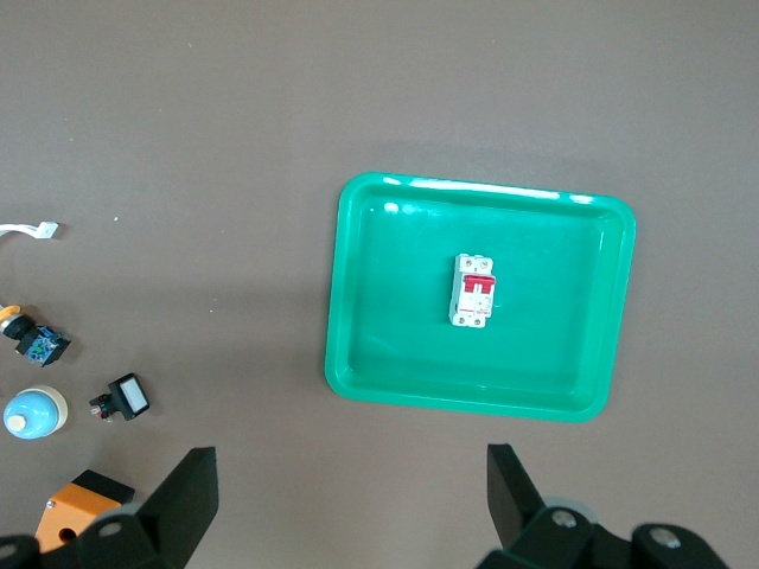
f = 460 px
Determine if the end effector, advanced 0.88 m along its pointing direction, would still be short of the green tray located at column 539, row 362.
No.
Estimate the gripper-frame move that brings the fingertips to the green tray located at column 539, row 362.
0.204 m right; 0.077 m down; 0.382 m forward.
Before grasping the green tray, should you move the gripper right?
Yes.
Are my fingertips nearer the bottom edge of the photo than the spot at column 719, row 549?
No.
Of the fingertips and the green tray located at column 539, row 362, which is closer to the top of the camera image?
The green tray located at column 539, row 362.
